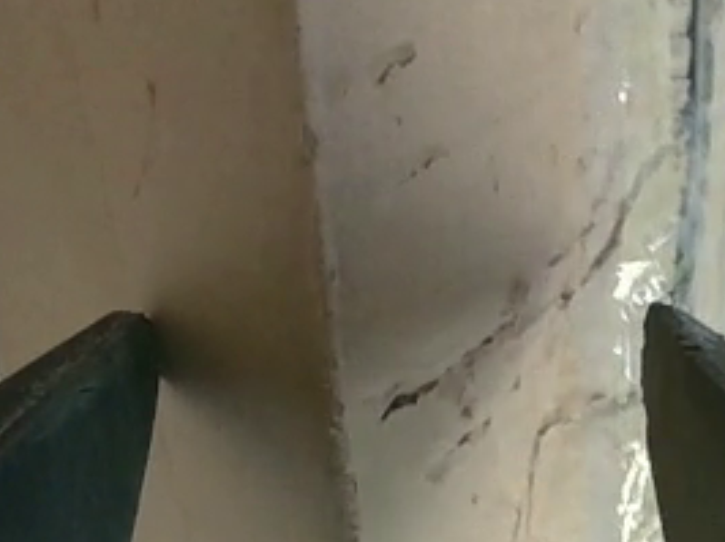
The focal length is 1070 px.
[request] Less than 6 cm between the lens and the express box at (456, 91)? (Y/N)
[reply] N
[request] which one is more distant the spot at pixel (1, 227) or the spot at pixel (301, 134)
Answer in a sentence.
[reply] The spot at pixel (1, 227) is further.
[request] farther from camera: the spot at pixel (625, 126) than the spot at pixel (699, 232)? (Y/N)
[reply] N
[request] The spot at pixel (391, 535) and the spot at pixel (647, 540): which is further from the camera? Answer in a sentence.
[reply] The spot at pixel (647, 540) is further.
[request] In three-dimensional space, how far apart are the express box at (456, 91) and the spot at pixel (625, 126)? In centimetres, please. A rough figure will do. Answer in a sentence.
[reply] That's roughly 4 cm.
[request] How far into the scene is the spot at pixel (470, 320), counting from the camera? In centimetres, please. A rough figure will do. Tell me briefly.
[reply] Close to 13 cm.
